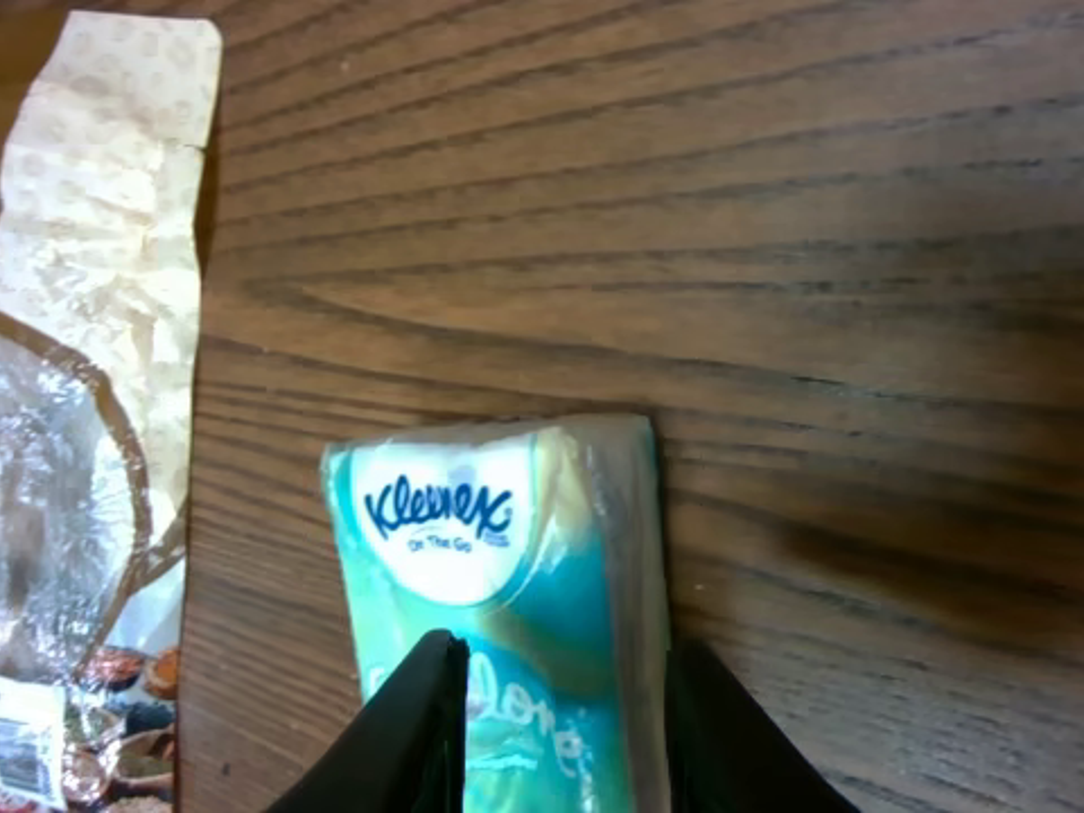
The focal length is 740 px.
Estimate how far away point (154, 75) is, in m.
0.159
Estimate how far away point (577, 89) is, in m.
0.119
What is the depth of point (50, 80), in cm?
16.3
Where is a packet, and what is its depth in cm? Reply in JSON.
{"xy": [493, 518], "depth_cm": 10.0}
